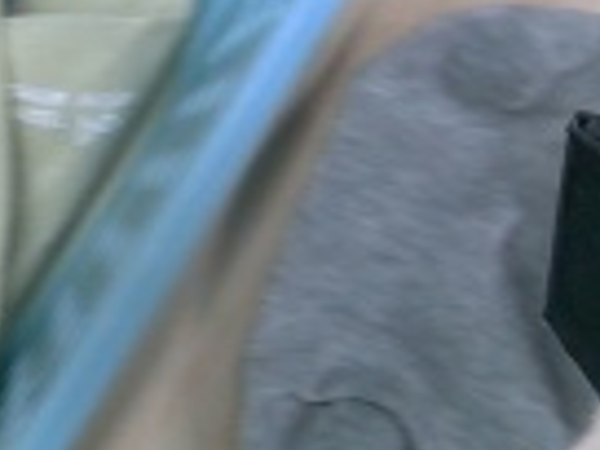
The depth gap between the surface at column 249, row 134 and the farther surface at column 302, row 253 is 8 cm.
The depth gap between the surface at column 55, row 41 and the farther surface at column 169, row 408 is 4 cm.
The depth gap between the surface at column 72, row 222 and the farther surface at column 425, row 2 is 4 cm.
The range from the camera to the surface at column 130, row 81 is 18 cm.
The Euclidean distance from the surface at column 249, row 134 to the surface at column 130, row 81 measures 5 cm.
The 3D distance between the surface at column 72, row 222 and the surface at column 169, row 408 comes to 5 cm.
